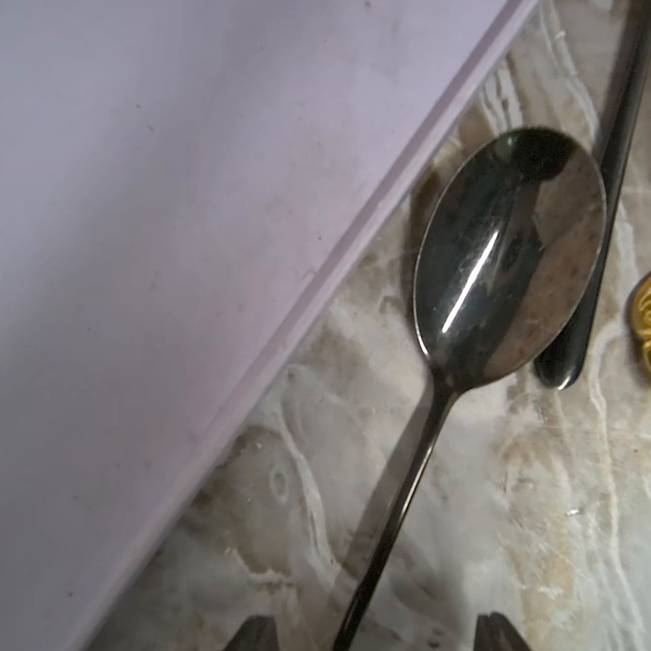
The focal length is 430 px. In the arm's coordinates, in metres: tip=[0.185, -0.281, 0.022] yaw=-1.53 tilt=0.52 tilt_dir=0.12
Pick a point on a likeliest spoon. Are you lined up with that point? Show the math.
Likeliest spoon: pixel (504, 267)
Going straight down, the gripper lands at: (385, 608)
Error right in the image ~ 0.027 m
Error up in the image ~ 0.075 m
Image right, in the arm's axes = (cos(yaw), sin(yaw)) = (cos(-1.53), sin(-1.53)) = (0.041, -0.999)
Image up, in the arm's axes = (-sin(yaw), cos(yaw)) = (0.999, 0.041)
Move = error right * image right + error up * image up = 0.027 * (0.041, -0.999) + 0.075 * (0.999, 0.041) = (0.076, -0.024) m
Goal = tip + move = (0.185, -0.281) + (0.076, -0.024) = (0.261, -0.305) m
Length of the move = sqrt(0.076**2 + (-0.024)**2) = 0.080 m
Lined up (within 0.02 m)? 0.080 >= 0.02, so no
